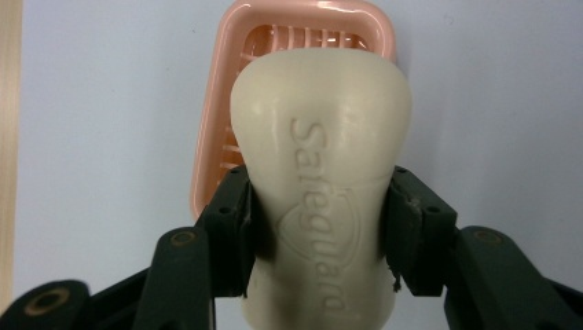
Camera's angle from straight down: 18 deg
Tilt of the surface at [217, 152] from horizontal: 62 deg
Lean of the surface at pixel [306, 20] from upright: 22 deg
